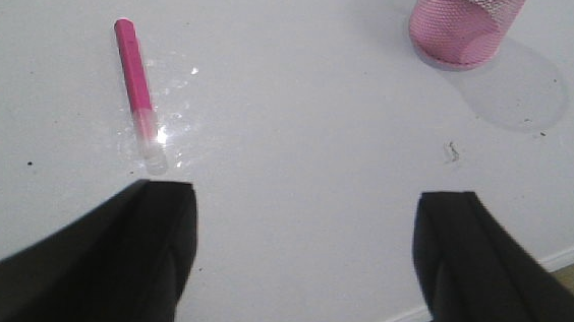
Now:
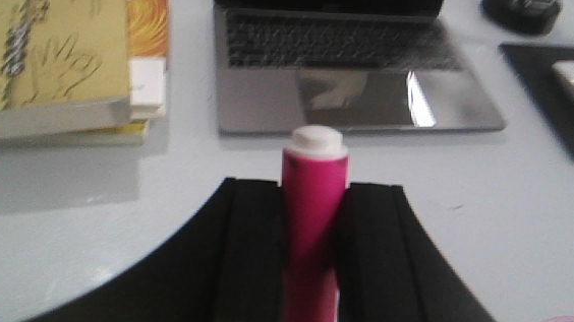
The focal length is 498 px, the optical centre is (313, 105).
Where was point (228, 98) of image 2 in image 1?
out of view
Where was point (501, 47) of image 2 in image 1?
out of view
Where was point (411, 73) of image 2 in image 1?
out of view
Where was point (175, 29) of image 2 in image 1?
out of view
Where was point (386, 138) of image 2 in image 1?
out of view
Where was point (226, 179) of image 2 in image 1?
on the gripper
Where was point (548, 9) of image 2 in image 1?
out of view
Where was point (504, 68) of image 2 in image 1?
out of view
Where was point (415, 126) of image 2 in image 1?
out of view
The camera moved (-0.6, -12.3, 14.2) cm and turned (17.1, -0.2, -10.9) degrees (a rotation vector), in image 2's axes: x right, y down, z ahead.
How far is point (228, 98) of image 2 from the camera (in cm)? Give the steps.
Match in image 1: out of view, so can't triangulate
Depth by eye ≈ 48.9 cm
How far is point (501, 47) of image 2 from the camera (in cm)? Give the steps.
Match in image 1: out of view, so can't triangulate
Depth by eye ≈ 66.7 cm
